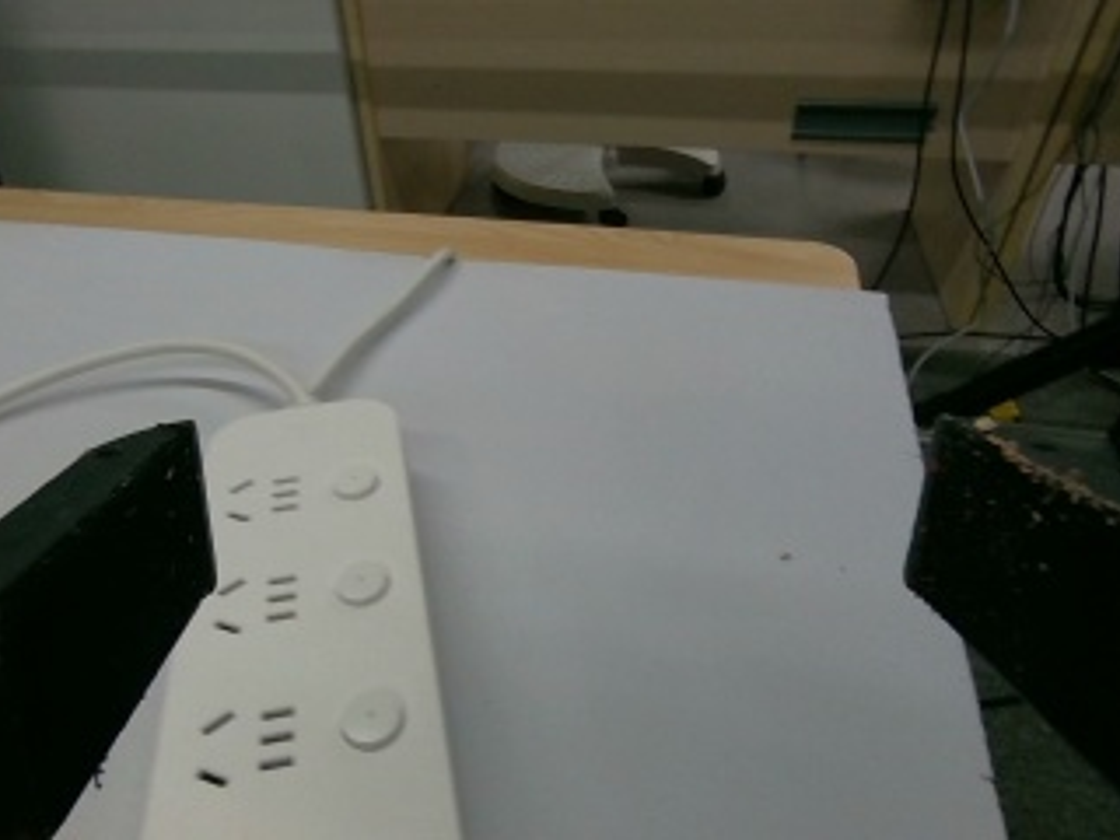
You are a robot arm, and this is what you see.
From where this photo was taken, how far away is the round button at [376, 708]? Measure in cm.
17.4
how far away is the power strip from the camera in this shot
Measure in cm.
16.8
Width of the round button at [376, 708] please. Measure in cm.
1.4
